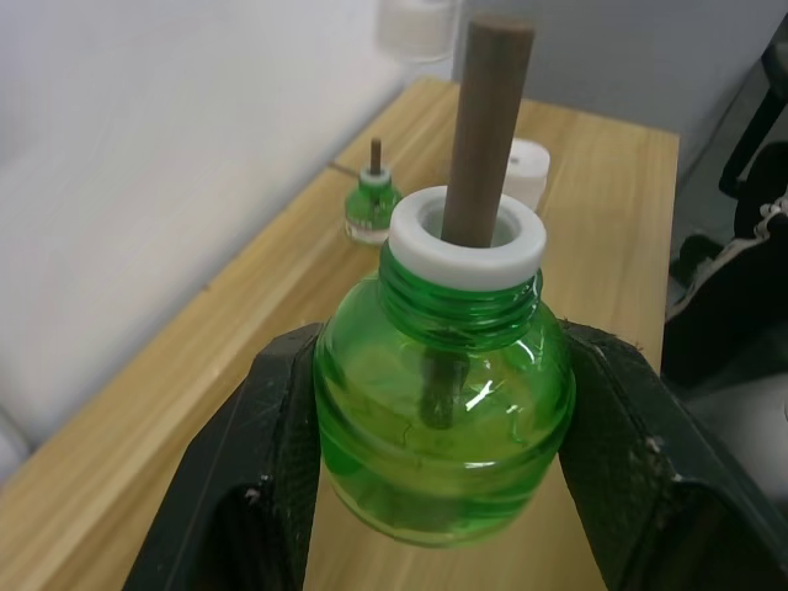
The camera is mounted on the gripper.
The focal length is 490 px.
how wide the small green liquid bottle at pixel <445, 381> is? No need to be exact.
Roughly 4cm
